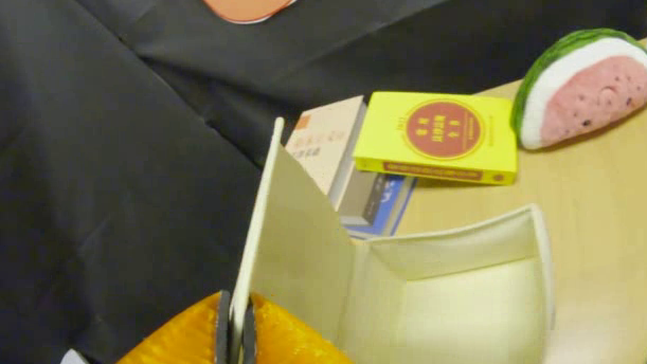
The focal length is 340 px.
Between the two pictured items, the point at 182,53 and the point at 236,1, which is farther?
the point at 182,53

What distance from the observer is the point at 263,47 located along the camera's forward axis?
2.502 feet

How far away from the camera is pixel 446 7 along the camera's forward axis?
59.6 centimetres

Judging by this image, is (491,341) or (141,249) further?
(141,249)

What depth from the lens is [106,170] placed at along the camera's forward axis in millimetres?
731

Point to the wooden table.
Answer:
(618, 199)

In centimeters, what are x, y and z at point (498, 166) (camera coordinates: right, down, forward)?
(26.8, -1.7, 46.8)

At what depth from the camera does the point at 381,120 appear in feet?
1.88

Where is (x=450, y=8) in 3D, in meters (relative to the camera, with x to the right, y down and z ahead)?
(0.293, -0.395, 0.596)

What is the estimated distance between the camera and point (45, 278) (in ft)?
2.00

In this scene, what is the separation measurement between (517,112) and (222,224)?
81.3 centimetres

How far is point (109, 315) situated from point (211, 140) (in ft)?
2.15

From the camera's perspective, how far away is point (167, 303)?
2.712 feet

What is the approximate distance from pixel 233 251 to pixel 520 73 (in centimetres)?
94.3

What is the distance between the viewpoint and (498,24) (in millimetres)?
591

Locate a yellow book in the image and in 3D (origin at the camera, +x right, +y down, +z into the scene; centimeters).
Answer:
[438, 138], at (18.7, -7.4, 52.2)

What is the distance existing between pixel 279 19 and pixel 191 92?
36.3 centimetres

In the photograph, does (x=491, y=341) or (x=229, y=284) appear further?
(x=229, y=284)

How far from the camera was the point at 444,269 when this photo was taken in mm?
413

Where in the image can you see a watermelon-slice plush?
(582,89)

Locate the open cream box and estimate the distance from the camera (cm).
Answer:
(459, 284), 41.3 cm
